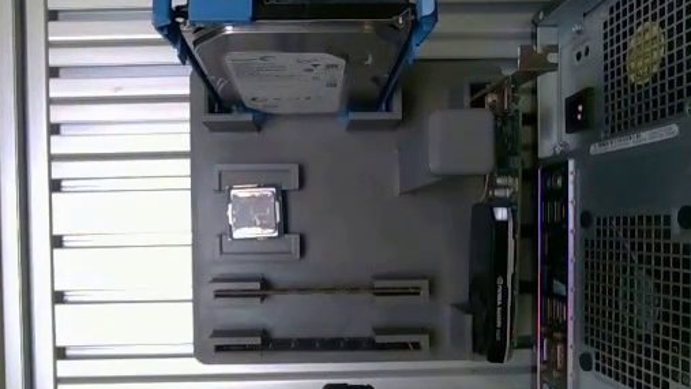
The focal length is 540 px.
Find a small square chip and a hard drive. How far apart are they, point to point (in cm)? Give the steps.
Small square chip: at (254, 213), depth ≈ 35.9 cm
Hard drive: at (285, 66), depth ≈ 26.8 cm
Gap in the image plane ≈ 7.4 cm
Depth gap = 35.9 − 26.8 = 9.1 cm
Total distance = √(gap in the image plane² + depth gap²) = √(7.4² + 9.1²) = 11.7 cm
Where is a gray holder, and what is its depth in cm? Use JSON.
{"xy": [338, 250], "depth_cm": 37.1}
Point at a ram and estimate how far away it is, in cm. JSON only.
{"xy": [323, 341], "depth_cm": 37.1}
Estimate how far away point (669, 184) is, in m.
0.236
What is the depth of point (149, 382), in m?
0.380
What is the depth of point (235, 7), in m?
0.218
